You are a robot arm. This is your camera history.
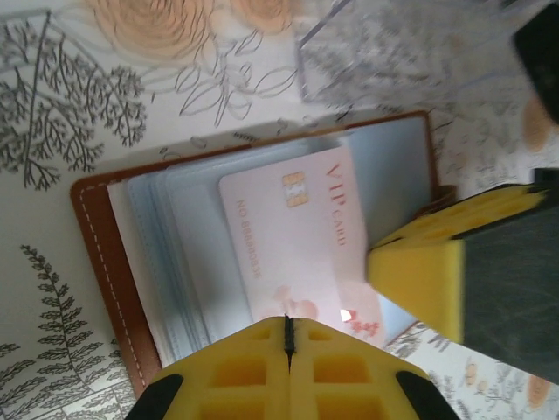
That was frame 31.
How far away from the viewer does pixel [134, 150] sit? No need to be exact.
4 in.

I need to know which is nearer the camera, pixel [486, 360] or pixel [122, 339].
Pixel [122, 339].

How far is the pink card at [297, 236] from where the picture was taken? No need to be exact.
5 in.

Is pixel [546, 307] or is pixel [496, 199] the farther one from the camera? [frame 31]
Pixel [496, 199].

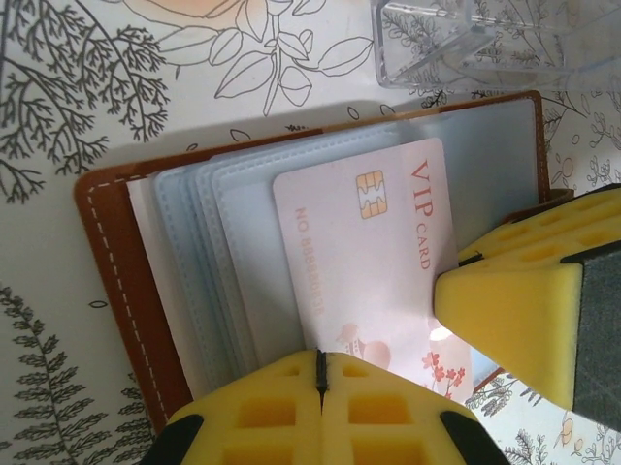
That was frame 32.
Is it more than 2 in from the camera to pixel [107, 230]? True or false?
True.

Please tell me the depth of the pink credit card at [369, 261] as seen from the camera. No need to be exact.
4 in.

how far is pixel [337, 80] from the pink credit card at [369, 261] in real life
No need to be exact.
2 in.

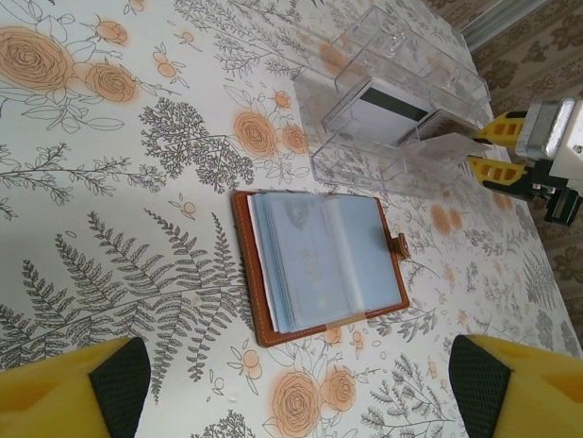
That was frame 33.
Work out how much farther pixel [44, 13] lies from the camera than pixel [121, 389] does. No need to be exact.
5 in.

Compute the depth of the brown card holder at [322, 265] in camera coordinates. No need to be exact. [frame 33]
11 in.

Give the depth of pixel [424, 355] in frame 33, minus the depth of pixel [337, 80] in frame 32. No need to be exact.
9 in.

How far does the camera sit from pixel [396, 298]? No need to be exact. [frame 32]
4 in.

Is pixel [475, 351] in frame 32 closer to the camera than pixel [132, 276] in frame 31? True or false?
False.

